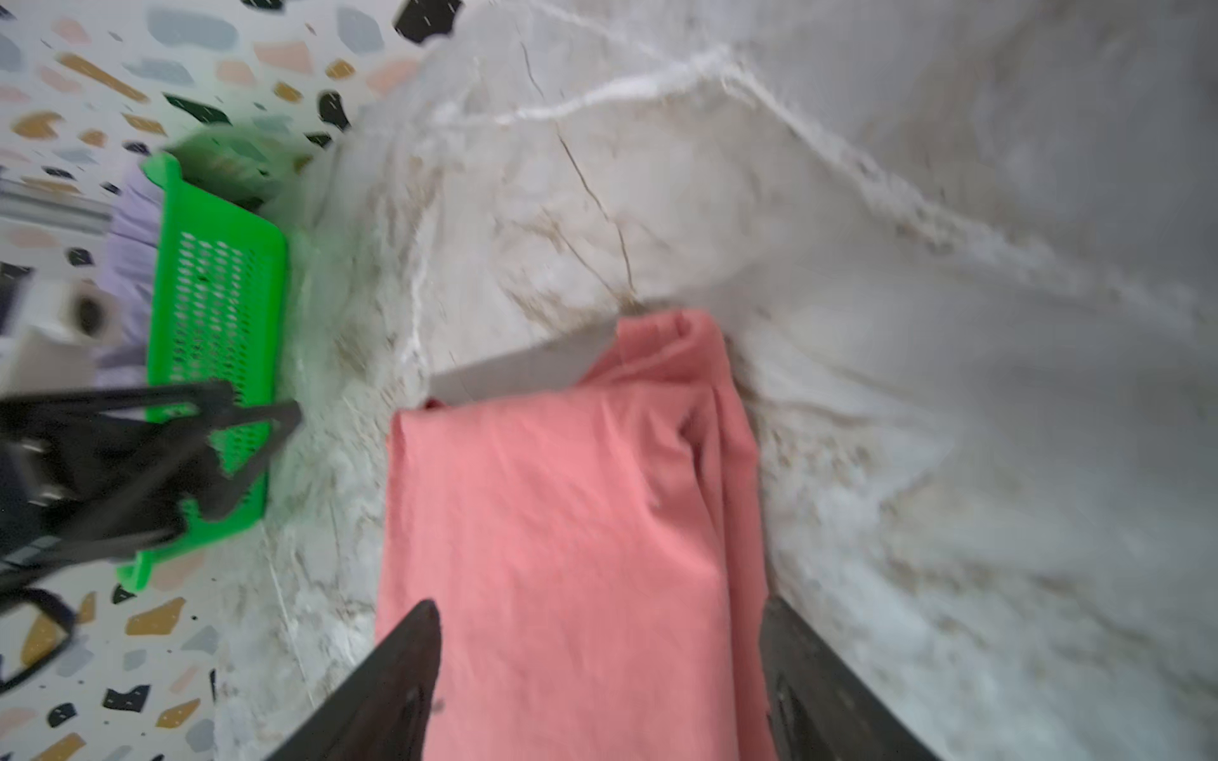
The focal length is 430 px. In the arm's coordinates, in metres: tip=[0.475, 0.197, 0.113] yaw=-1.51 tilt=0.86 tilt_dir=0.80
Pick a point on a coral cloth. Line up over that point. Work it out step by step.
Coral cloth: pixel (573, 521)
Spot straight below the gripper: (698, 562)
Offset right in the image: about -0.049 m
Offset up in the image: about 0.008 m
Image right, in the arm's axes = (cos(yaw), sin(yaw)) = (cos(-1.51), sin(-1.51)) = (0.061, -0.998)
Image up, in the arm's axes = (-sin(yaw), cos(yaw)) = (0.998, 0.061)
Move = offset right * image right + offset up * image up = -0.049 * (0.061, -0.998) + 0.008 * (0.998, 0.061) = (0.005, 0.049) m
Target = tip + move = (0.475, 0.197) + (0.005, 0.049) = (0.480, 0.246) m
Distance to move = sqrt(0.005^2 + 0.049^2) = 0.049 m
Lined up before moving (within 0.02 m)? 0.049 >= 0.02, so no
